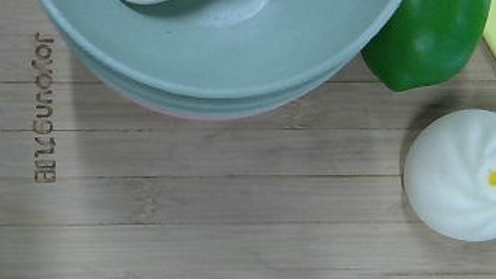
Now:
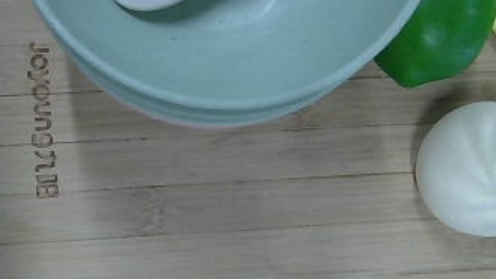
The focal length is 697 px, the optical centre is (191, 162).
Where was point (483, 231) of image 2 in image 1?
[466, 235]
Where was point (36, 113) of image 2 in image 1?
[38, 101]
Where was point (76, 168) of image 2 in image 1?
[73, 155]
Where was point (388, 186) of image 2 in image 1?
[376, 187]
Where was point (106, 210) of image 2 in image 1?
[100, 197]
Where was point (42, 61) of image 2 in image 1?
[47, 51]
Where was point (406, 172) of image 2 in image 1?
[394, 175]
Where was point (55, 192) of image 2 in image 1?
[52, 177]
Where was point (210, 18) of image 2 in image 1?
[205, 14]
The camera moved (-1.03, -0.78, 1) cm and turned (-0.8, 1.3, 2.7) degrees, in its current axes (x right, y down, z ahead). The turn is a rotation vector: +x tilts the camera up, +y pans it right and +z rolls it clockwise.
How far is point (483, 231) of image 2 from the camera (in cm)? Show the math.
Match in image 1: (466, 235)
Lens distortion: small
Corrected for the turn = (466, 235) rotated by (0.8, -1.3, -2.7) degrees = (450, 212)
Parallax in x = 450 - 483 = -33 px
Pixels from centre = 450 - 191 = 259 px
Depth = (focal length * move right - pixels from centre * move ahead) / parallax = (697 * (-1.03) - 259 * 1) / (-33) = (-717.91 - 259) / (-33) = -976.91 / (-33) = 29.6 cm
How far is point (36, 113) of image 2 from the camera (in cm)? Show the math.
Match in image 1: (38, 101)
Lens distortion: small
Corrected for the turn = (38, 101) rotated by (0.8, -1.3, -2.7) degrees = (18, 99)
Parallax in x = 18 - 36 = -18 px
Pixels from centre = 18 - 191 = -173 px
Depth = (focal length * move right - pixels from centre * move ahead) / parallax = (697 * (-1.03) - (-173) * 1) / (-18) = (-717.91 - (-173)) / (-18) = -544.91 / (-18) = 30.3 cm
